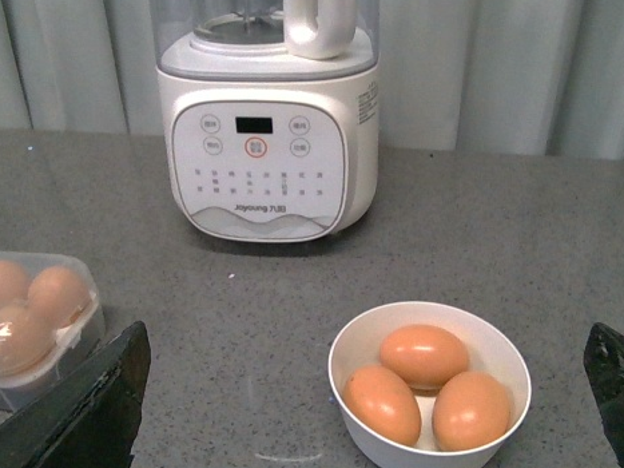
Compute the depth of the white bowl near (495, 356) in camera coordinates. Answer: That's 33.8cm.
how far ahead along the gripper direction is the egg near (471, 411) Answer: Roughly 12.8cm.
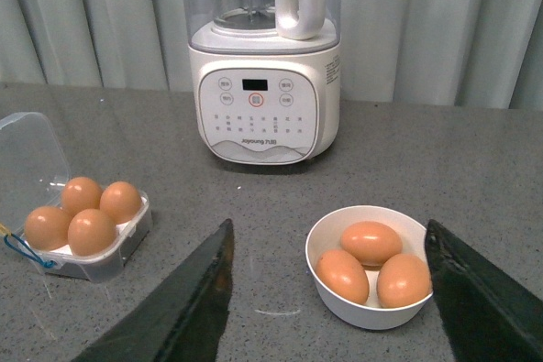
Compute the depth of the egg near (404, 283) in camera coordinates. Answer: That's 29.7cm.
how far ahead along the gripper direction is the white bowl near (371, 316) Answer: Roughly 10.3cm.
